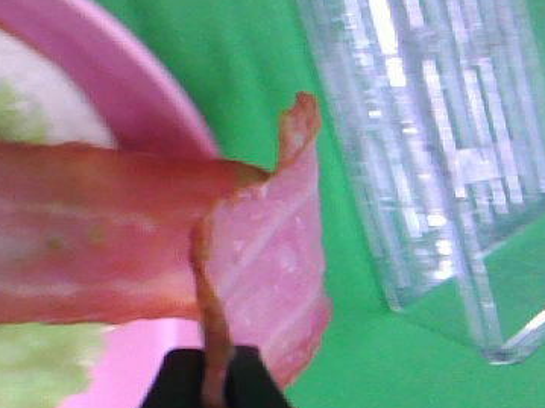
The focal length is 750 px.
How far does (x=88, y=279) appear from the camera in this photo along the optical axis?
0.177 m

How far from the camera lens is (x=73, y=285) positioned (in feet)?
0.573

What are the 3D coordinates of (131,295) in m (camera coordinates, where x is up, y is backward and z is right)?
(-0.023, -0.183, -0.035)

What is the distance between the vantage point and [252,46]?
0.817ft

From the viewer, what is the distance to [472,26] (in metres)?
0.318

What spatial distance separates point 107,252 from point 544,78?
0.804 ft

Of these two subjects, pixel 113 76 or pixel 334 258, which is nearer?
pixel 113 76

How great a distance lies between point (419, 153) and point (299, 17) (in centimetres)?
6.4

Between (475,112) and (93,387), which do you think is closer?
(93,387)

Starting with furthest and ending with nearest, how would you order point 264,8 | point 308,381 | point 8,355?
1. point 308,381
2. point 264,8
3. point 8,355

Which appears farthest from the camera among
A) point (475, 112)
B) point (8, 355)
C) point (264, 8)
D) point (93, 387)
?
point (475, 112)

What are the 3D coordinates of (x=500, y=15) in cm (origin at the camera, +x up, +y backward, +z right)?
(8.0, -32.8, 9.5)

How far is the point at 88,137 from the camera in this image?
187 millimetres

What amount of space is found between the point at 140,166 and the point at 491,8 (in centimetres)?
19.7

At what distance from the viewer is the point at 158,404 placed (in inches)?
3.77

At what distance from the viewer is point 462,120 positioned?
1.038 ft

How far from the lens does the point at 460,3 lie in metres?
0.313

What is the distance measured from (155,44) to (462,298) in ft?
0.419

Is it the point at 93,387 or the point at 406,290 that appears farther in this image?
the point at 406,290

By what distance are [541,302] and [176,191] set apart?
154mm

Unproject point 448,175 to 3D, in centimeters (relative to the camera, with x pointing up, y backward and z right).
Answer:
(0.9, -24.6, 5.6)

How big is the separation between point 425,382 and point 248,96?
0.146m

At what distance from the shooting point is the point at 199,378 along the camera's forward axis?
0.104 meters
